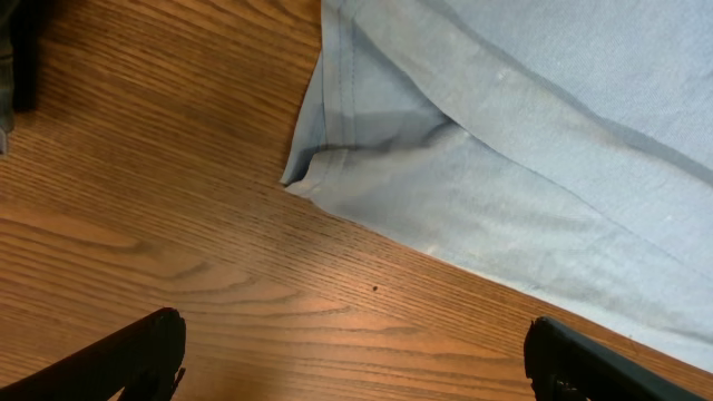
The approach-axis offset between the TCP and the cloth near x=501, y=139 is 4.4 in.
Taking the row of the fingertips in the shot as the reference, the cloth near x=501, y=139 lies above it.
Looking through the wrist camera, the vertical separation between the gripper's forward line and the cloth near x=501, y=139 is 0.7 in up.
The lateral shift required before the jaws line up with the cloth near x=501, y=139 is 3.0 in to the right.
